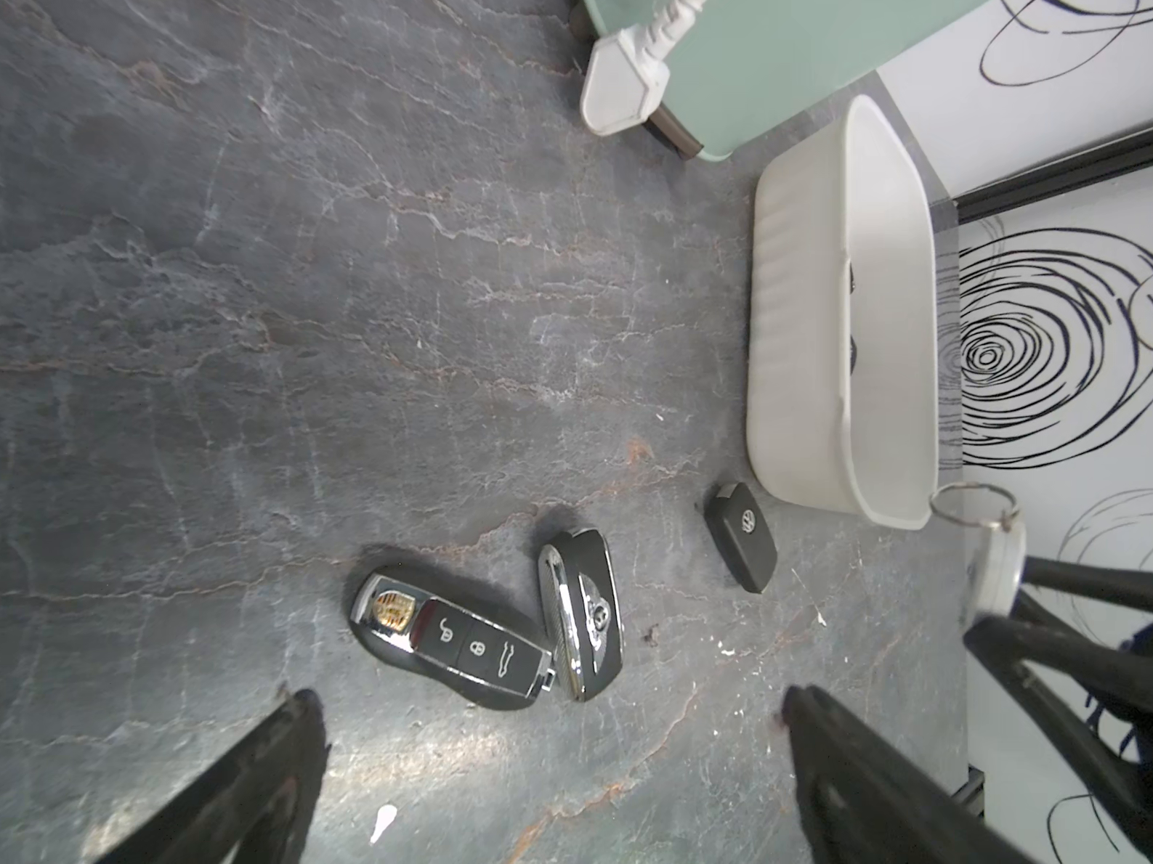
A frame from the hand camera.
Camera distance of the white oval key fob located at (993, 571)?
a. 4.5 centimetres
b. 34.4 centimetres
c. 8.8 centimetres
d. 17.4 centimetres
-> d
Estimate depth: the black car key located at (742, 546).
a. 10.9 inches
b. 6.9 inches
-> a
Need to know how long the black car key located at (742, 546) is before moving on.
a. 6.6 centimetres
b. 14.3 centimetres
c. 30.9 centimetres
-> a
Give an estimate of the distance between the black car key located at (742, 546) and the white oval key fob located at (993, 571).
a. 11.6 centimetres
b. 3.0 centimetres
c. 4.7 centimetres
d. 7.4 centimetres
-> a
